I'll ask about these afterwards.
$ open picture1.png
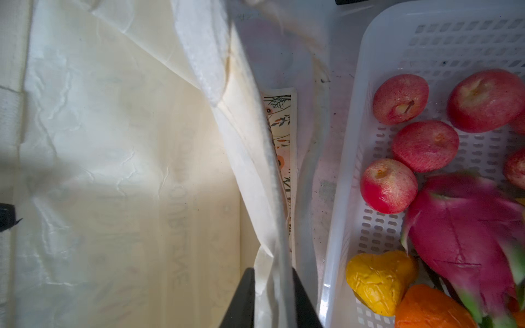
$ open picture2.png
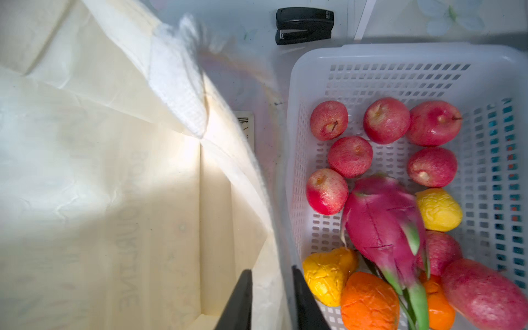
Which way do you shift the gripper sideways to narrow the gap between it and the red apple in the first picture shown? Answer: Right.
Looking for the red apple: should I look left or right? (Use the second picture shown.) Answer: Right.
